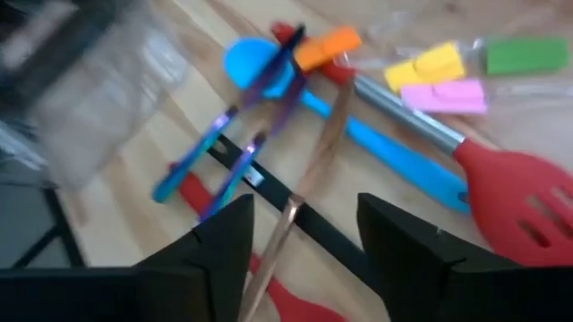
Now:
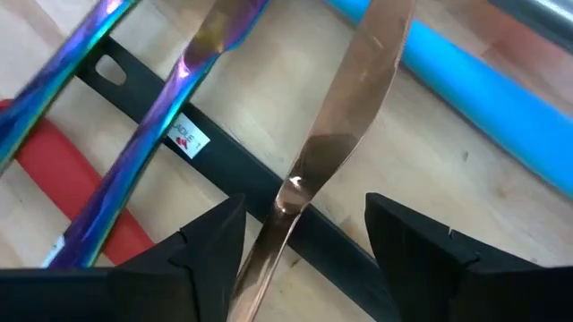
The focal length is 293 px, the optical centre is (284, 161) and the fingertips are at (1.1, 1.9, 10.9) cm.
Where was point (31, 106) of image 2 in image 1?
[187, 165]
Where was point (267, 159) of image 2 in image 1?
[290, 186]
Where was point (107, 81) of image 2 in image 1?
[218, 152]
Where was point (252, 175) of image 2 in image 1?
[283, 194]
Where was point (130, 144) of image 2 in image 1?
[225, 180]
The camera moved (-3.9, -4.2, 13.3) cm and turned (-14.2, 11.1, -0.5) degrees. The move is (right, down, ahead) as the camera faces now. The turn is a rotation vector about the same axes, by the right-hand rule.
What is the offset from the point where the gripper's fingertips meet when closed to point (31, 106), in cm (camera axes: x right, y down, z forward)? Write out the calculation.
Same point in image 1: (187, 165)
Lens distortion: small
With the camera's turn undone = (187, 165) rotated by (14.2, -11.1, 0.5) degrees = (115, 87)
Disparity in x = 115 - 31 = 84 px
Pixels from centre = 115 - 284 = -169 px
Depth = (focal length × move right - pixels from centre × move ahead) / disparity = (293 × (-3.9) - (-169) × 13.3) / 84 = (-1142.7 - (-2247.7)) / 84 = 1105 / 84 = 13.2 cm
Right of the camera ≈ -11.6 cm
Down from the camera ≈ -2.5 cm
Offset = (right, down, depth) - fingertips = (-11.6, -2.5, 13.2) - (1.1, 1.9, 10.9) = (-12.7, -4.4, 2.3) cm
Between the fingers? no
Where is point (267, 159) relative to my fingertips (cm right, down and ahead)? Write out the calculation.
Same point in image 1: (290, 186)
Lens distortion: small
With the camera's turn undone = (290, 186) rotated by (14.2, -11.1, 0.5) degrees = (232, 112)
Disparity in y = 112 - 159 = -47 px
Pixels from centre = 112 - 161 = -49 px
Depth = (focal length × move down - pixels from centre × move ahead) / disparity = (293 × (-4.2) - (-49) × 13.3) / (-47) = (-1230.6 - (-651.7)) / (-47) = -578.9 / (-47) = 12.3 cm
Right of the camera = (x - centre x) × depth / focal length = (267 - 284) × 12.3 / 293 = -0.7 cm
Down from the camera = (y - centre y) × depth / focal length = (159 - 161) × 12.3 / 293 = -0.1 cm
Offset = (right, down, depth) - fingertips = (-0.7, -0.1, 12.3) - (1.1, 1.9, 10.9) = (-1.8, -2.0, 1.4) cm
Between the fingers? no
